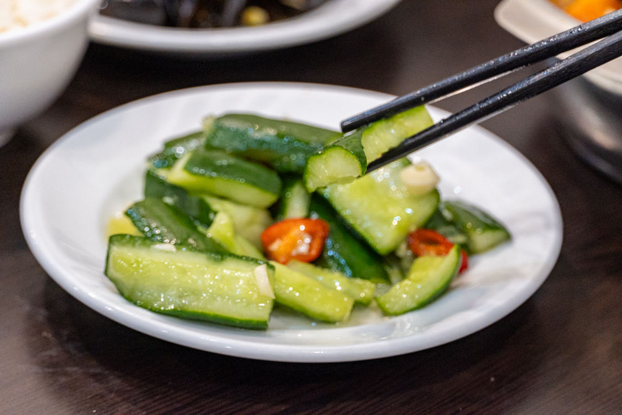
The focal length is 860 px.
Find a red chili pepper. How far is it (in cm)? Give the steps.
Location: (295, 239)
Edge pixels: (263, 245), (328, 234)
Size in the image = √((328 - 263)² + (245 - 234)²) = 66 px
Physical size ≈ 2.3 cm
Depth = focal length × physical size / size in the image = 860 × 2.3 / 66 = 30.0 cm
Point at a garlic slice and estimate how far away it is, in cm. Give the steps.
Location: (419, 178)
Edge pixels: (399, 175), (438, 180)
Size in the image = √((438 - 399)² + (180 - 175)²) = 39 px
Physical size ≈ 1.4 cm
Depth = focal length × physical size / size in the image = 860 × 1.4 / 39 = 30.9 cm
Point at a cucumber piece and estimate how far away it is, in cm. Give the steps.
Location: (188, 282)
Edge pixels: (106, 258), (272, 305)
Size in the image = √((272 - 106)² + (305 - 258)²) = 173 px
Physical size ≈ 5.1 cm
Depth = focal length × physical size / size in the image = 860 × 5.1 / 173 = 25.4 cm
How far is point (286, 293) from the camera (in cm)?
26.8
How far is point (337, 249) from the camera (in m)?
0.296
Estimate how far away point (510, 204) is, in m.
0.314
